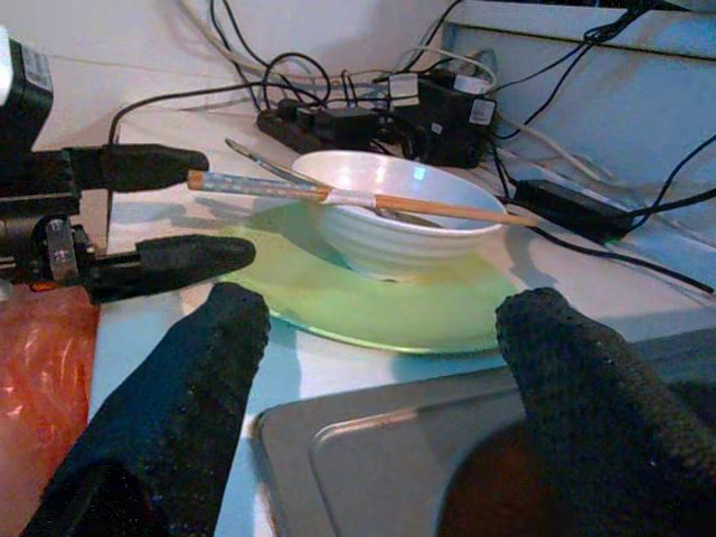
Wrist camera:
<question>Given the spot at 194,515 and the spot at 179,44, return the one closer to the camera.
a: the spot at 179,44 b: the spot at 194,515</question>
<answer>b</answer>
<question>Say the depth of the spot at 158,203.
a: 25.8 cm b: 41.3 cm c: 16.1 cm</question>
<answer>b</answer>
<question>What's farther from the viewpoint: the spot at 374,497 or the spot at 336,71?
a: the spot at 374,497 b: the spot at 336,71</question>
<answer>b</answer>
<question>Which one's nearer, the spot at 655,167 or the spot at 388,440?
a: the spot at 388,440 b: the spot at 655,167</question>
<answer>a</answer>
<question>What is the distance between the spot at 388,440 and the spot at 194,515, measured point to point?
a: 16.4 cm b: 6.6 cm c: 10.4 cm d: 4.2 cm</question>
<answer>a</answer>
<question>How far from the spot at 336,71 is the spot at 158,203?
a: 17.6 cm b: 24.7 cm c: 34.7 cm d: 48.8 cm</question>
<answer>d</answer>
